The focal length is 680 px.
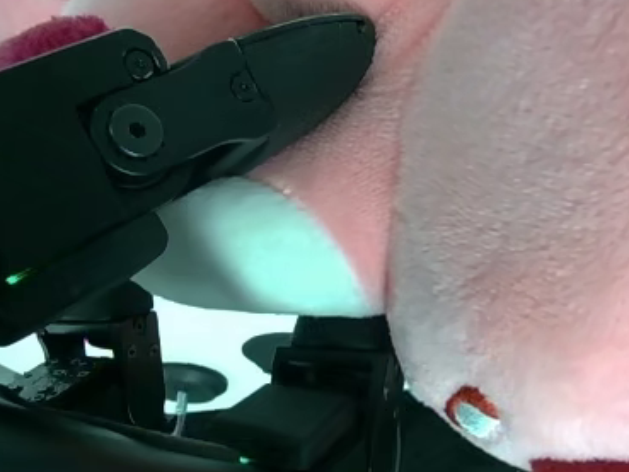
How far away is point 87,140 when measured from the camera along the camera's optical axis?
2.95 inches

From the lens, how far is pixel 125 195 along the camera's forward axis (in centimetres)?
7.8

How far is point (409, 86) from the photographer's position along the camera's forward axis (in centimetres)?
9.9

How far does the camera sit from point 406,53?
100 mm

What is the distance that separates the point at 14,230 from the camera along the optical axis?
0.231 ft

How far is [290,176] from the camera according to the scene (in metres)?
0.098

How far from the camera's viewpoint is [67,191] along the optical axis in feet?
0.242

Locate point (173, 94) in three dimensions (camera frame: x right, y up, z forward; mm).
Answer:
(-16, 16, 79)

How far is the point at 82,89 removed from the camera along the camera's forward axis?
0.075 m

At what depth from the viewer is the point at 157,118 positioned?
0.078 metres
